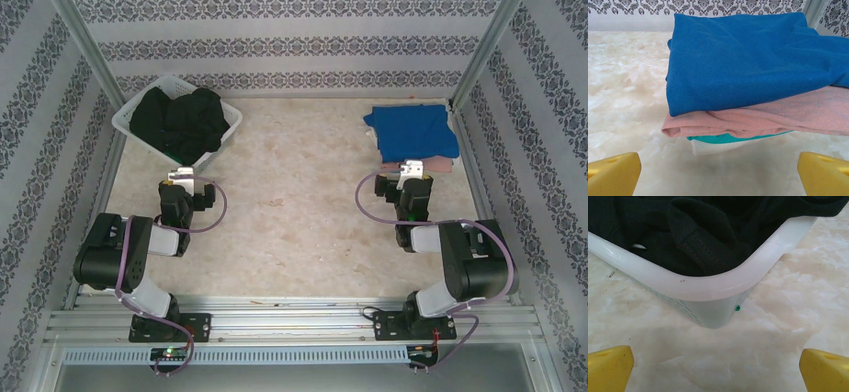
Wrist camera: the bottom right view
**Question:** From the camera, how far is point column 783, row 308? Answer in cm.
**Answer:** 19.5

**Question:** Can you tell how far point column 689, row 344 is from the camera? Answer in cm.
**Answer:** 17.1

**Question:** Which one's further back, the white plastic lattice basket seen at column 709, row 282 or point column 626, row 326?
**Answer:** point column 626, row 326

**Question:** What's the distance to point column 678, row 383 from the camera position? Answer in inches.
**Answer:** 5.8

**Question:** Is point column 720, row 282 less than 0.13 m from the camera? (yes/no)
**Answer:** Yes.

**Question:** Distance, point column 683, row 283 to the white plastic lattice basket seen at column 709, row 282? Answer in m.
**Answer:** 0.015

